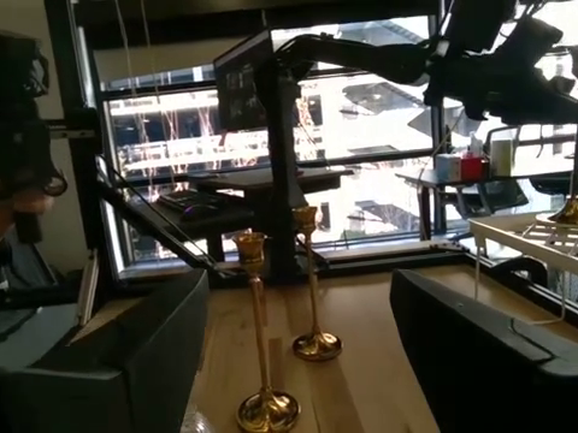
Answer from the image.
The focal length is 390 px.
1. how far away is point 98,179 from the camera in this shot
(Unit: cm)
around 71.1 cm
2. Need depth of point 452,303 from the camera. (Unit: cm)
around 8.2 cm
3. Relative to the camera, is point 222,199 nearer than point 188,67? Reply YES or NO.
YES
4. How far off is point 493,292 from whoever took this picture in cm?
around 64.8 cm
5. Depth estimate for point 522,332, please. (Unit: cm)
around 7.0 cm
